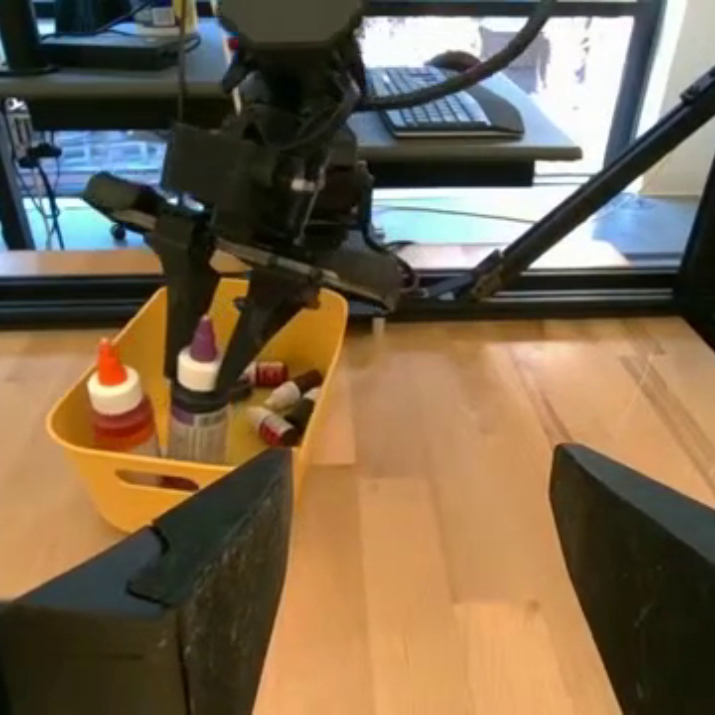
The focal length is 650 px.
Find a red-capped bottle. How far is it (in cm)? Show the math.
Position in the image: (118, 398)
Edges: (92, 403), (143, 395)
Size in pixels = √((143 - 92)² + (403 - 395)²) = 52 px
Physical size ≈ 2.7 cm
Depth = focal length × physical size / size in pixels = 650 × 2.7 / 52 = 33.8 cm
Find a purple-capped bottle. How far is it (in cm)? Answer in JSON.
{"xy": [201, 418], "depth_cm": 35.4}
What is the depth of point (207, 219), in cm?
34.3
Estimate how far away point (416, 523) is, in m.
0.396
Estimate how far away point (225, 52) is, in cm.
87.7
